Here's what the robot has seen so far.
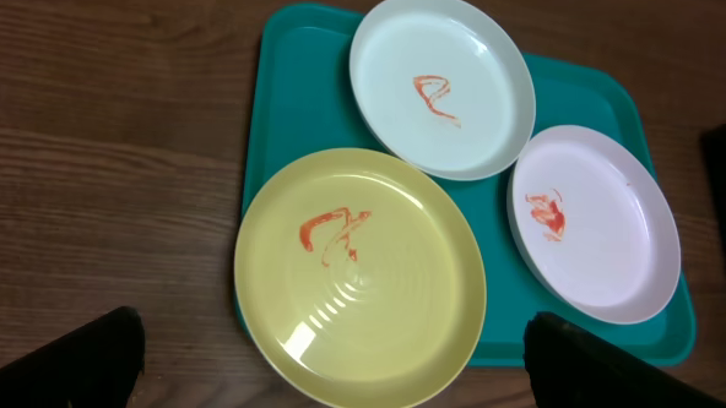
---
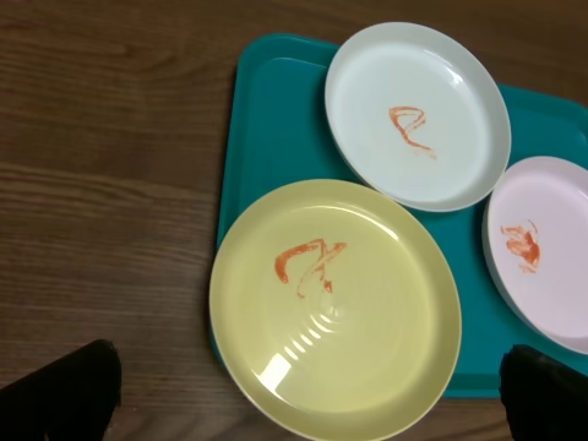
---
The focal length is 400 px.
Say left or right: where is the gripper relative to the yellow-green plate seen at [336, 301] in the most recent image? Left
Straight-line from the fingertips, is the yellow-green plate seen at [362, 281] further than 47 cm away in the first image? No
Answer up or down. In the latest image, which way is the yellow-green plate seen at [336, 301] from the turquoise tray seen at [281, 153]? Down
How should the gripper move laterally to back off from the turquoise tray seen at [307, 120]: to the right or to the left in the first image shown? Right
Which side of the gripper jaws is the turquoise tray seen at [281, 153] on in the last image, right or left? Left
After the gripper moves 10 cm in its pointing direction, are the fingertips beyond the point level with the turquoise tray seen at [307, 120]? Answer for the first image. No
